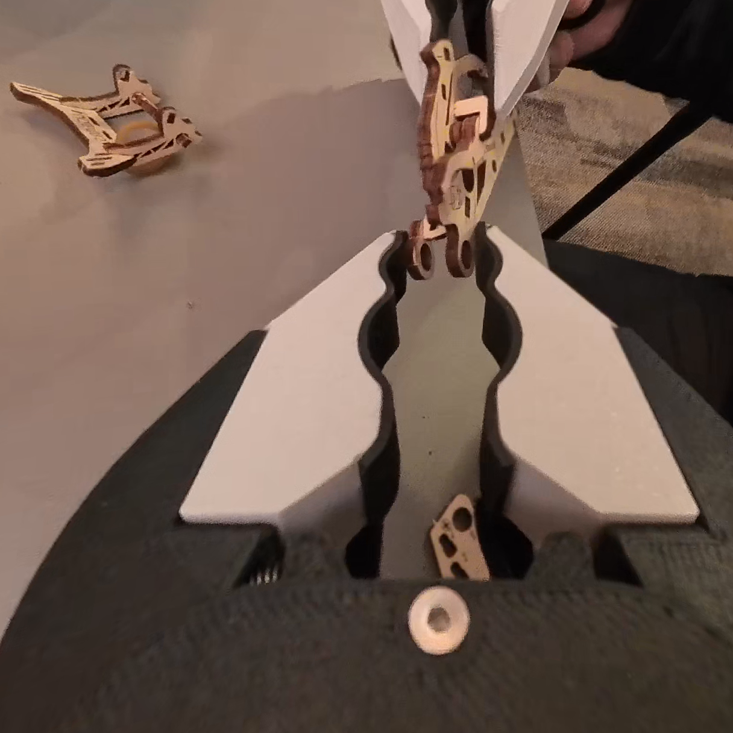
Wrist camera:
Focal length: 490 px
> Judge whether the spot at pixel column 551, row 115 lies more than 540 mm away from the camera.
Yes
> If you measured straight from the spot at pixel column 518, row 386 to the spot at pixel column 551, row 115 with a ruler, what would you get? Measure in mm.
~1511 mm
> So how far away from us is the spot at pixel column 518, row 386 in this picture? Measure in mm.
~80 mm
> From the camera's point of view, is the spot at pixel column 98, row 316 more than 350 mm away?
No
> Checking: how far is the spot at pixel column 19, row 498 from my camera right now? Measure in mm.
~162 mm
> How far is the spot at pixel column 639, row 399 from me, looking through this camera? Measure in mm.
~75 mm
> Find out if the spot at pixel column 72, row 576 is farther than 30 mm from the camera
Yes
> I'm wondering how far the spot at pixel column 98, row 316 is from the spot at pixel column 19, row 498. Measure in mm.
~56 mm
